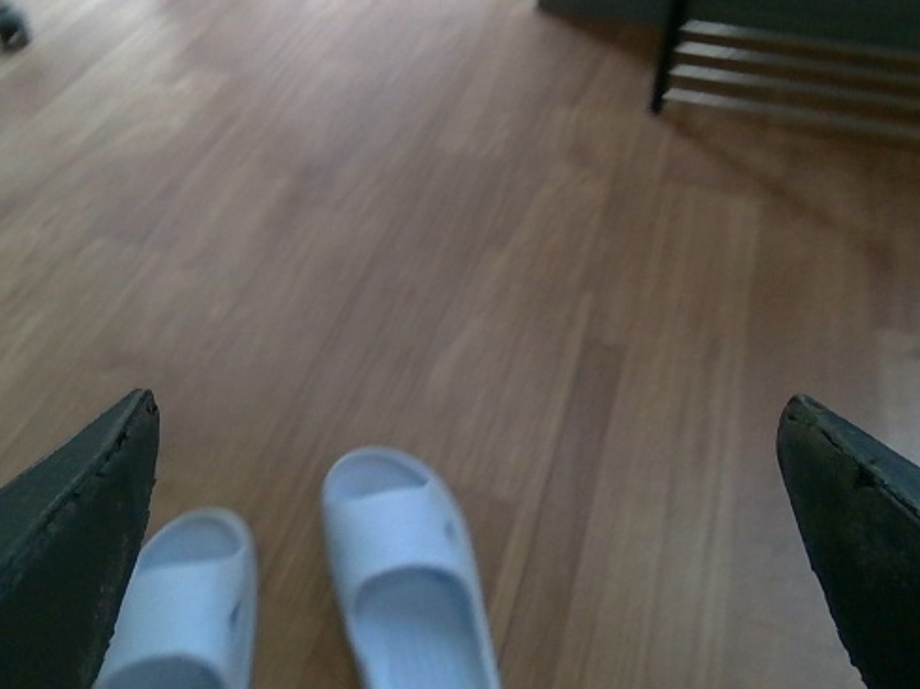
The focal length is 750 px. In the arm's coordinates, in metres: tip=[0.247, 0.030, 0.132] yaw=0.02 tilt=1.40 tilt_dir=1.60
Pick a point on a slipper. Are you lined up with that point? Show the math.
Slipper: at (400, 552)
Going straight down, the gripper lands: below the picture
Error right in the picture ≈ -0.034 m
Error up in the picture ≈ 0.192 m
Picture right, in the arm's axes = (cos(yaw), sin(yaw)) = (cos(0.02), sin(0.02)) = (1.000, 0.020)
Picture up, in the arm's axes = (-sin(yaw), cos(yaw)) = (-0.020, 1.000)
Move = error right × picture right + error up × picture up = -0.034 × (1.000, 0.020) + 0.192 × (-0.020, 1.000) = (-0.038, 0.191) m
Goal = tip + move = (0.247, 0.030) + (-0.038, 0.191) = (0.209, 0.221) m
Length of the move = √((-0.038)² + 0.191²) = 0.195 m
Lined up (within 0.02 m)? 0.195 ≥ 0.02, so no
